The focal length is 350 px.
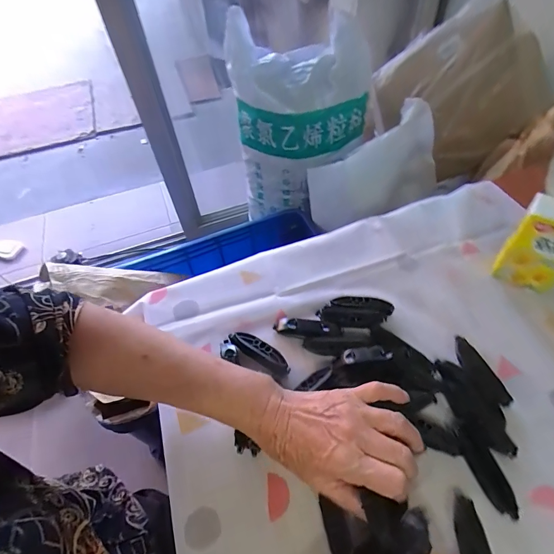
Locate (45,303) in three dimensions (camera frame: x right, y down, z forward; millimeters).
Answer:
(-196, 22, 298)

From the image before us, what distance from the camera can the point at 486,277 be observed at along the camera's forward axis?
46.2 cm

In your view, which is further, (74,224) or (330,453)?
(74,224)

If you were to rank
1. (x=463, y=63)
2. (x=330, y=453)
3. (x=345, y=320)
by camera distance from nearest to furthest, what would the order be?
(x=330, y=453), (x=345, y=320), (x=463, y=63)

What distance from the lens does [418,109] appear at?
0.740 m

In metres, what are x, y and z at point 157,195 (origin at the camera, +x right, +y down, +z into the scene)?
(-0.503, -0.345, 1.486)

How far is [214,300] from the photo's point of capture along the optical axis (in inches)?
18.17

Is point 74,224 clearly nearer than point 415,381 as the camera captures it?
No

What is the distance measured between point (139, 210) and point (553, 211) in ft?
4.617

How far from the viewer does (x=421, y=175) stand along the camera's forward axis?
2.880 ft

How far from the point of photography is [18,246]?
1349mm

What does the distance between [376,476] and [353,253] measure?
0.945ft

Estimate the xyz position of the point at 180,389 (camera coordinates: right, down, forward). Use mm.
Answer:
(-89, 103, 324)

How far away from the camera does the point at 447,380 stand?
0.373 metres

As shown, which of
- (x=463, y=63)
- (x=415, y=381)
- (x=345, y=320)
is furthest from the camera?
(x=463, y=63)

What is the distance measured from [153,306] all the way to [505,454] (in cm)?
41.6

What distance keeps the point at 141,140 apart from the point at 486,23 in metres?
1.492

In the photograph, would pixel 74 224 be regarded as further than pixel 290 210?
Yes

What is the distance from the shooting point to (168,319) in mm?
447

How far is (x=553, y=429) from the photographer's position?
0.343 metres

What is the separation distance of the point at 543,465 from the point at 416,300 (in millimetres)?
199

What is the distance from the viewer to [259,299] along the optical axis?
456 millimetres

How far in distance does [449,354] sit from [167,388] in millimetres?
310
